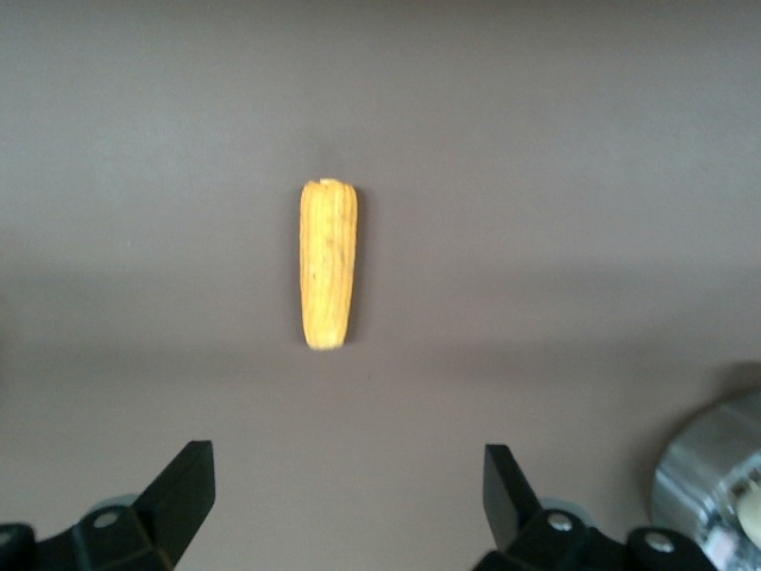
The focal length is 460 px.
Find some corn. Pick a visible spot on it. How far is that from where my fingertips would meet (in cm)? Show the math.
Where the fingertips would meet: at (353, 454), depth ~ 16.4 cm
Corn: at (328, 201), depth ~ 40.2 cm
Ahead = object depth - fingertip depth = 40.2 - 16.4 = 23.8 cm
Right of the fingertips ~ -3.7 cm
Down from the fingertips ~ -13.5 cm
Distance = sqrt(ahead**2 + right**2 + down**2) = sqrt(23.8**2 + (-3.7)**2 + (-13.5)**2) = 27.6 cm
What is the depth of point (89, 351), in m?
0.48
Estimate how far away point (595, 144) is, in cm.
42.8
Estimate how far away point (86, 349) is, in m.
0.48
